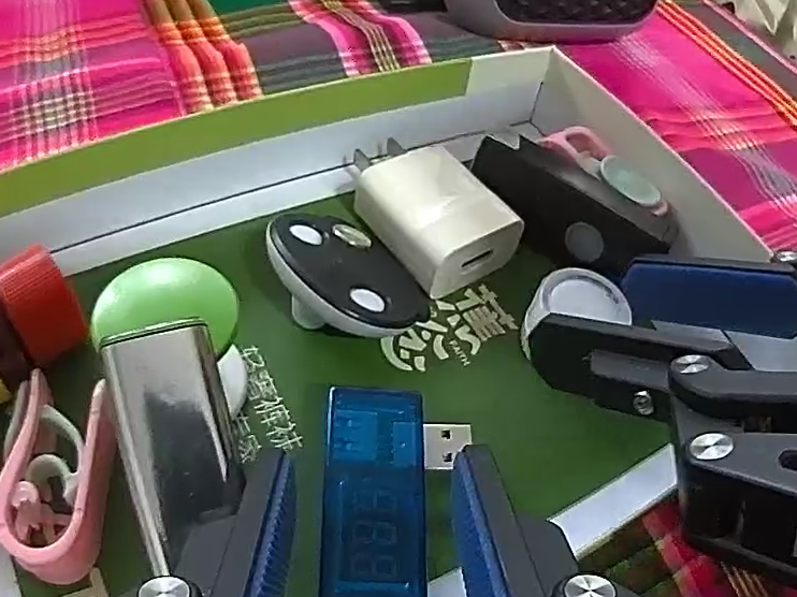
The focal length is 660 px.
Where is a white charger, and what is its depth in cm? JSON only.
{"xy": [420, 202], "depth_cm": 18.1}
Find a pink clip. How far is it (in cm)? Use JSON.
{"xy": [20, 517], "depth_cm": 11.9}
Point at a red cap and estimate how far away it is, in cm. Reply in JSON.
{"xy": [32, 289], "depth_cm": 14.0}
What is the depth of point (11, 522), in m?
0.117
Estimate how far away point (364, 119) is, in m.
0.203
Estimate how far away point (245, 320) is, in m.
0.174
